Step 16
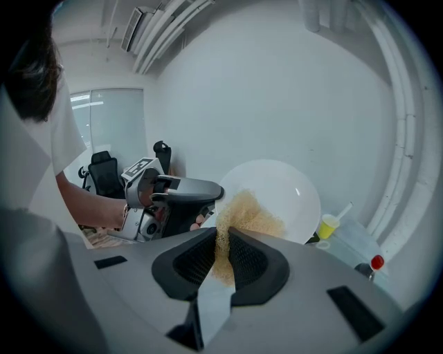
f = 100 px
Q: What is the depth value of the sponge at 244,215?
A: 11.5 centimeters
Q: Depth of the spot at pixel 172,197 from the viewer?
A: 13.4 centimeters
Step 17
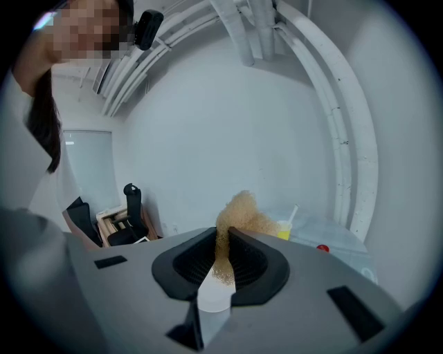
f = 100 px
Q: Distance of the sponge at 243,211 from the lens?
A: 11.4 centimeters
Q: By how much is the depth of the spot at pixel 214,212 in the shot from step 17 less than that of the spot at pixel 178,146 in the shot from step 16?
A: 53.2 centimeters
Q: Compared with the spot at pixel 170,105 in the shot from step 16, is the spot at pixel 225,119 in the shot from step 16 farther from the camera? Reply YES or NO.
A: NO
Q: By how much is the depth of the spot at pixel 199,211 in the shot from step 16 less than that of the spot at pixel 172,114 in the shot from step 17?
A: 92.3 centimeters
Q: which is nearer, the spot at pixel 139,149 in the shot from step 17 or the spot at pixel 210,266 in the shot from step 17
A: The spot at pixel 210,266 in the shot from step 17
